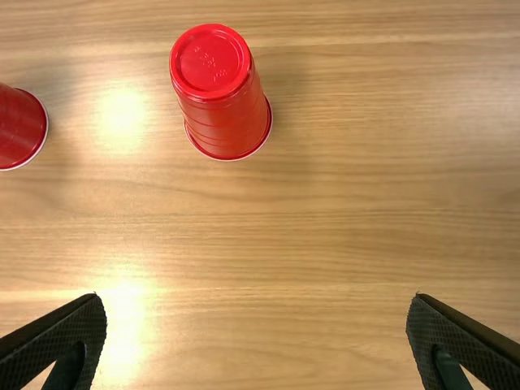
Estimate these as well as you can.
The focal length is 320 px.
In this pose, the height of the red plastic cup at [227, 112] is 116 millimetres.
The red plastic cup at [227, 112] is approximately 69 millimetres in width.
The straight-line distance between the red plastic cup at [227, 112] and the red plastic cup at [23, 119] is 235 millimetres.
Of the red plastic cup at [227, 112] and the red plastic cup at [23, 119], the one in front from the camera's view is the red plastic cup at [227, 112].
